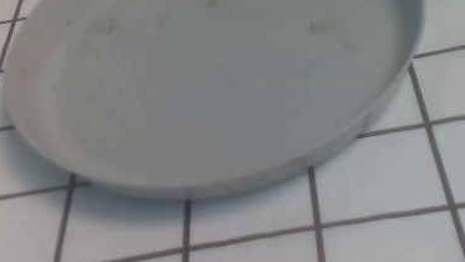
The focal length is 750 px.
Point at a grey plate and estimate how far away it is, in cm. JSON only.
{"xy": [218, 55], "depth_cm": 36.7}
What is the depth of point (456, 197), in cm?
28.3
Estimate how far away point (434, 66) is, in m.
0.339
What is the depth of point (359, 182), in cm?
29.6
